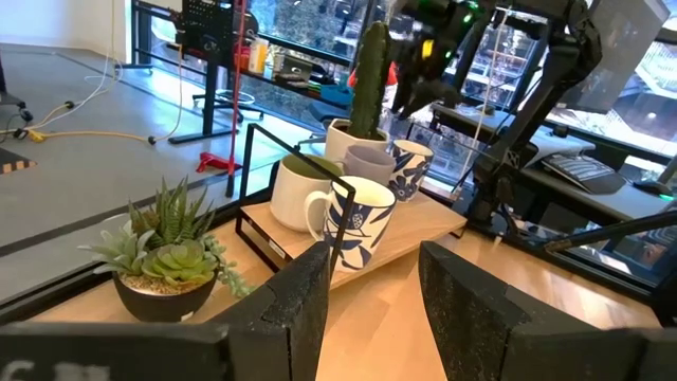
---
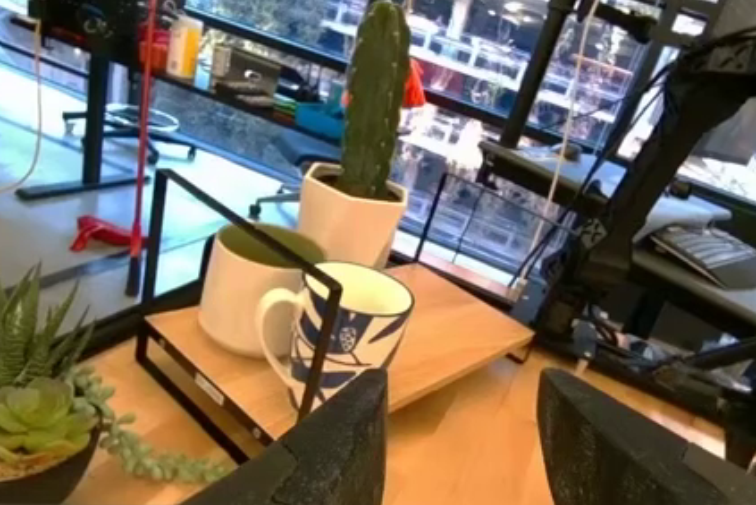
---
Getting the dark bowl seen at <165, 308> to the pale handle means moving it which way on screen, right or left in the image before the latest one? Right
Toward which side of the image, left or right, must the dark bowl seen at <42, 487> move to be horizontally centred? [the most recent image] Right
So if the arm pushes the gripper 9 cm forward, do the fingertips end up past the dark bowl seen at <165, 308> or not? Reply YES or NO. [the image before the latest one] NO
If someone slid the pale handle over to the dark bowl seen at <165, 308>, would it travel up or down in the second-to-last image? Down
